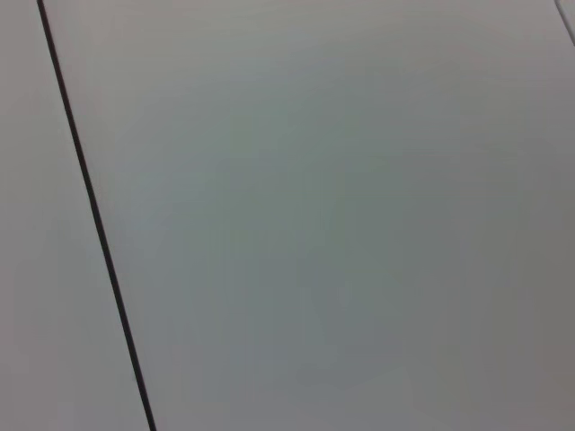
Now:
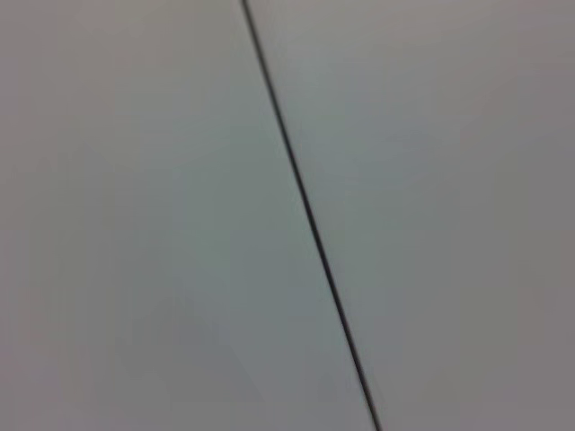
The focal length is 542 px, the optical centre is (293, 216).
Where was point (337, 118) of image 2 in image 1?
[132, 127]
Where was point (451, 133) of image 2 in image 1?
[243, 154]
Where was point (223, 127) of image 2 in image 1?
[2, 122]
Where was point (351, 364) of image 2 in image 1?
[128, 379]
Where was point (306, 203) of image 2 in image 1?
[93, 211]
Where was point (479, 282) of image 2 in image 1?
[260, 295]
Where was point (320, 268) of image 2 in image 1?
[102, 280]
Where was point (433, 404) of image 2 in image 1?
[209, 416]
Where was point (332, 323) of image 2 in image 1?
[111, 337]
